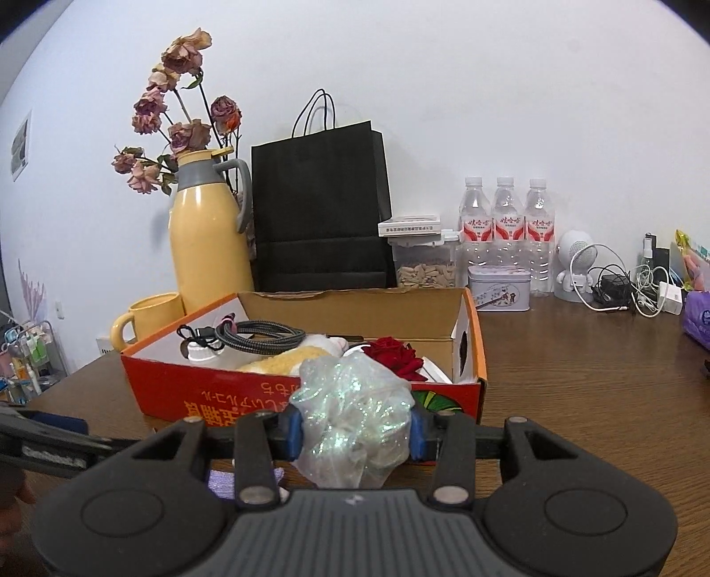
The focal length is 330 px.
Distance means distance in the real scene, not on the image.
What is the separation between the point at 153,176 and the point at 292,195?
0.296 meters

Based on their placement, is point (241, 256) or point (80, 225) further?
point (80, 225)

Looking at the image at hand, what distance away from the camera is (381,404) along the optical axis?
12.2 centimetres

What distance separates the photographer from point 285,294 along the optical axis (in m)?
0.455

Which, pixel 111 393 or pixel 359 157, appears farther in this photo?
pixel 359 157

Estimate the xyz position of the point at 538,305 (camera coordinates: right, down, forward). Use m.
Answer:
(0.322, -0.026, 0.520)

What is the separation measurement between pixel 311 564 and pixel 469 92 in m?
0.715

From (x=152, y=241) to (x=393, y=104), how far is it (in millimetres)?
761

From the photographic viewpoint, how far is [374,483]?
114 millimetres

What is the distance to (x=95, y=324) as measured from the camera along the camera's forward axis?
3.451 ft

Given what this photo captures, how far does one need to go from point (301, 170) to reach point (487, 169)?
0.354 metres

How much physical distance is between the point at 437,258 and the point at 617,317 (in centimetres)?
33.6

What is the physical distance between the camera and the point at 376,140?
50.9cm

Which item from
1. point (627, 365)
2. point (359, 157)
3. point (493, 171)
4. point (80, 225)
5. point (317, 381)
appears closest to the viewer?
point (317, 381)

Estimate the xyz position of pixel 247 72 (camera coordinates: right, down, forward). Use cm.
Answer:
(-26.2, -59.8, 59.8)

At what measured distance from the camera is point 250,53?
0.578 m

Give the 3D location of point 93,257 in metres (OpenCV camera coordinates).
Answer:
(-0.991, -0.237, 0.936)

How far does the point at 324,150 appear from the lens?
52.6 centimetres

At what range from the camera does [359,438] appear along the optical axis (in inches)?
4.44

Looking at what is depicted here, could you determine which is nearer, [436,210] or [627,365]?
[627,365]

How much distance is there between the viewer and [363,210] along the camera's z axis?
0.536 metres

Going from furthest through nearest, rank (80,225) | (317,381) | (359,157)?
(80,225)
(359,157)
(317,381)

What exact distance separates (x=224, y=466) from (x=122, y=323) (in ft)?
1.141
